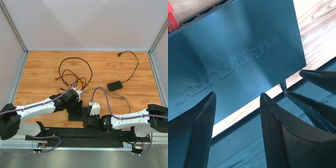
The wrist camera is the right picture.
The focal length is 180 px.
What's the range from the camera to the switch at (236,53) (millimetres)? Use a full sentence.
Along the camera's viewing axis, the switch at (236,53) is 154mm out.
